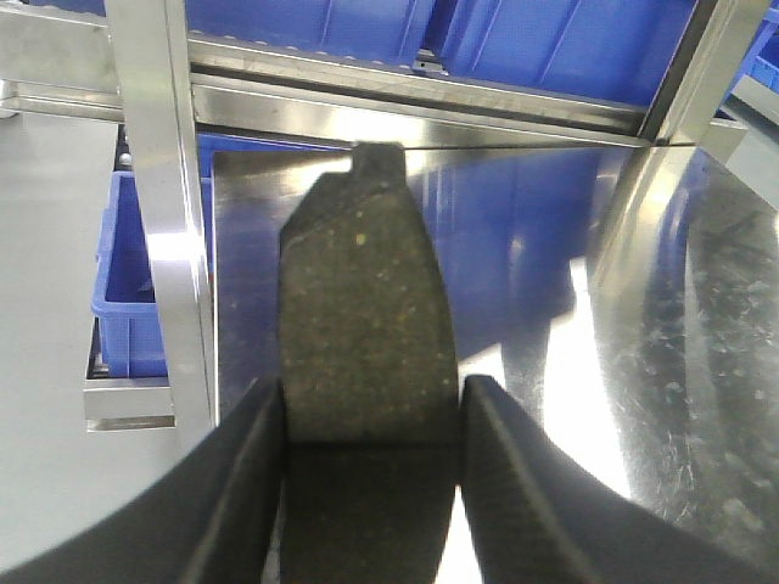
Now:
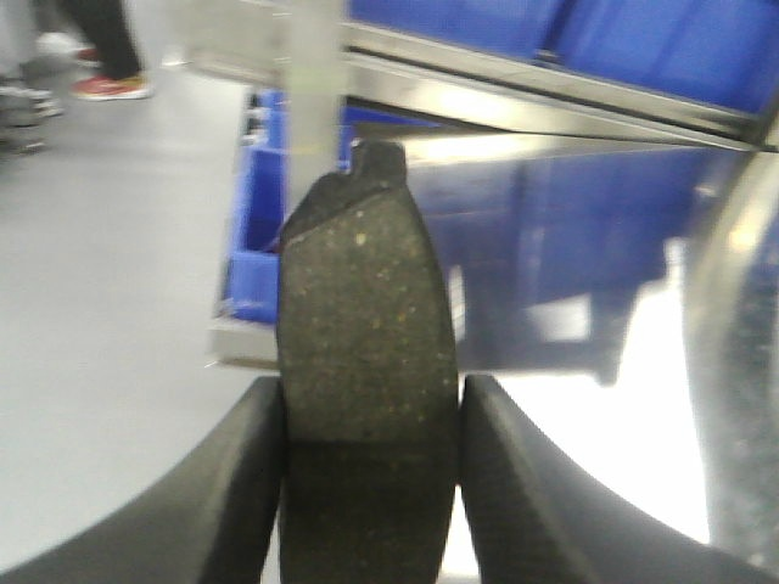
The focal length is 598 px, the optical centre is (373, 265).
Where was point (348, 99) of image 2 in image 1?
[206, 126]
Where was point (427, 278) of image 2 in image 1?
moved
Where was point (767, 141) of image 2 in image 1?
[659, 135]
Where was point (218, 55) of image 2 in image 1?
[39, 86]
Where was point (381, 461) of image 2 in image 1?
moved
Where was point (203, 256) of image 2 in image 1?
[89, 294]
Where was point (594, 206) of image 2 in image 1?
[490, 228]
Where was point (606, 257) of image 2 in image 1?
[507, 290]
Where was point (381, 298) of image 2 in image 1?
moved
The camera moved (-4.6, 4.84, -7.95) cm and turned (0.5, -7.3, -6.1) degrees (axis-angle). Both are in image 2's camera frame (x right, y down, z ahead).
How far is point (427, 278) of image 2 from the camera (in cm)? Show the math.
Match in image 1: it moved, so can't triangulate
Estimated depth ≈ 11.0 cm
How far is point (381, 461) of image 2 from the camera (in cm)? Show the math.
Match in image 1: it moved, so can't triangulate
Estimated depth ≈ 11.0 cm
